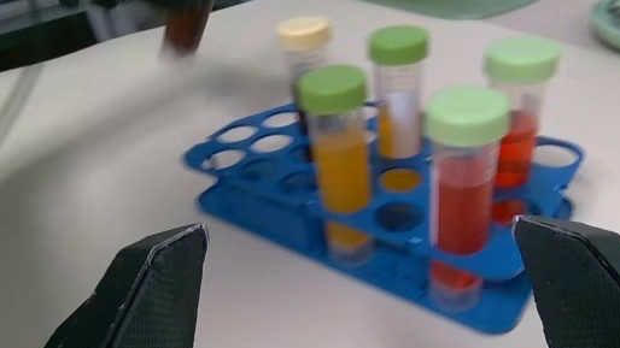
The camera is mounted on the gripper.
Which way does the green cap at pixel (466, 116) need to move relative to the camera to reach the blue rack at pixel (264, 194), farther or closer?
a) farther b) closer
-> a) farther
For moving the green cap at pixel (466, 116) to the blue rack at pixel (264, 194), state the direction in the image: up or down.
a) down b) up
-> a) down
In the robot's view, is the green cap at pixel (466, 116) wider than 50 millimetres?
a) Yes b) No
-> b) No
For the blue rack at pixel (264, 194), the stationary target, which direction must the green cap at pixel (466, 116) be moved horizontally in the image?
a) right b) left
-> b) left
